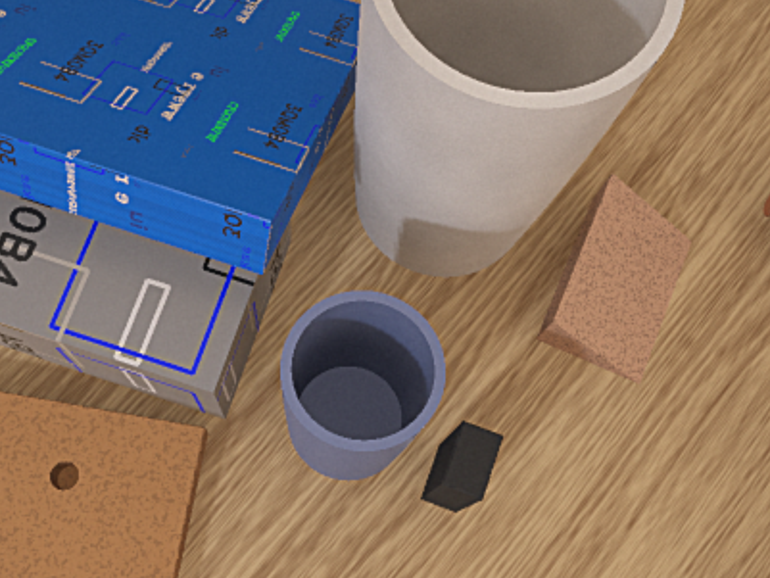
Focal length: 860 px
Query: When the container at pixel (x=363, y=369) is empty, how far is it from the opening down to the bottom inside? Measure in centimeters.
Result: 8 centimetres
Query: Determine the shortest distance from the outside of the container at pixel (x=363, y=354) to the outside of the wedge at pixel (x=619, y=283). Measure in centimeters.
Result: 6 centimetres
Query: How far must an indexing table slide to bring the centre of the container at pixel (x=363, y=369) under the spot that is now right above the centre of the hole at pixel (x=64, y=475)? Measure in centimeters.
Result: 11 centimetres
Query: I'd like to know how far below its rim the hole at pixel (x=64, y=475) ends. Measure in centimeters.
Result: 1 centimetre
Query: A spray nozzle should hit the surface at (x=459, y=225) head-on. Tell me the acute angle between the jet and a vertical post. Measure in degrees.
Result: 87 deg
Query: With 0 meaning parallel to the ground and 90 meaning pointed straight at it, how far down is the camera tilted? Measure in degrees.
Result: 70 deg
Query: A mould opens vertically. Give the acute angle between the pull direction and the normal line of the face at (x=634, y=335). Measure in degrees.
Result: 28 deg
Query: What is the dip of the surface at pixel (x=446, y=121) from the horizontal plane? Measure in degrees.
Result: 90 deg
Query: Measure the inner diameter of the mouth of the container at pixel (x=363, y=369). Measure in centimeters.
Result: 4 centimetres
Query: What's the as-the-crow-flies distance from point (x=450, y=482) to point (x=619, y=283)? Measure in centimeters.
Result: 12 centimetres
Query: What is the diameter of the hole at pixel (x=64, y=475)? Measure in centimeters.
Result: 1 centimetre
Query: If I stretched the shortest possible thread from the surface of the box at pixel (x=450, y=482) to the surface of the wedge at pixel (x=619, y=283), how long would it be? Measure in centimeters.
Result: 6 centimetres
